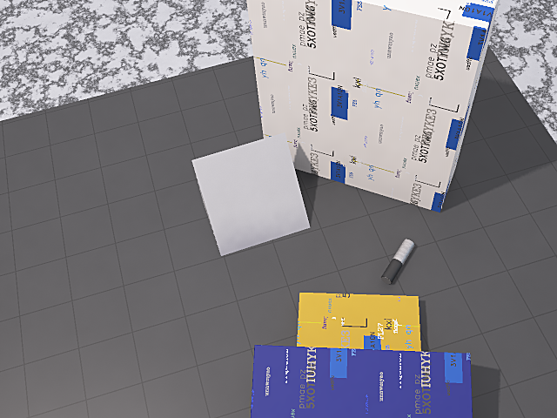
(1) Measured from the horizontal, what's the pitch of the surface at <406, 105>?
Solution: 90°.
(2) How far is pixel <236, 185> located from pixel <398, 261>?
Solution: 15.8 centimetres.
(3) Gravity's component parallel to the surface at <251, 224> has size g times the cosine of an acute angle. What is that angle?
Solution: 42°.
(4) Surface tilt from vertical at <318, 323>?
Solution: 90°.
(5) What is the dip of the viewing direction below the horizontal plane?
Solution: 57°.
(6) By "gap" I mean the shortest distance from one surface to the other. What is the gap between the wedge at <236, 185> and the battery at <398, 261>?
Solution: 8.1 centimetres.
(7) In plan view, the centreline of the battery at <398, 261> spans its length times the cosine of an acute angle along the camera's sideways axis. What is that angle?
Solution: 57°.
